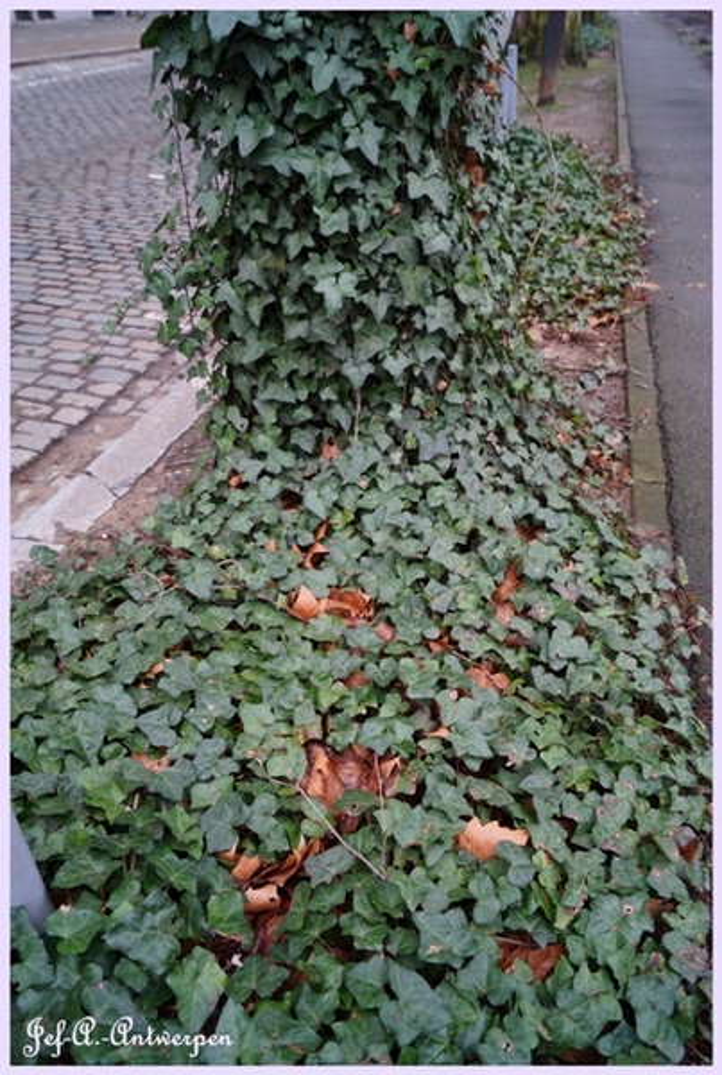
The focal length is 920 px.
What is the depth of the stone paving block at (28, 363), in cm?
500.0
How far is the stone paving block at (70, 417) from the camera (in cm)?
448.4
